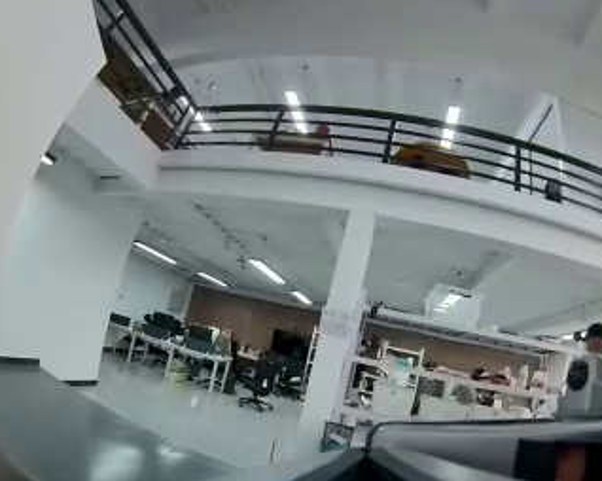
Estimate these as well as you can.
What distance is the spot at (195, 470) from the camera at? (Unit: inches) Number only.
69
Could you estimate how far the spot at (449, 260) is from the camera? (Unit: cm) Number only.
315
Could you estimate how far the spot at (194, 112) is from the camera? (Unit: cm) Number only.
370
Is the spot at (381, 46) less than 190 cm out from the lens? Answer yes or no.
No.
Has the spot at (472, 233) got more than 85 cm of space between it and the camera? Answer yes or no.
Yes.
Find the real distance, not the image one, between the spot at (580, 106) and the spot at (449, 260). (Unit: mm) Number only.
2916
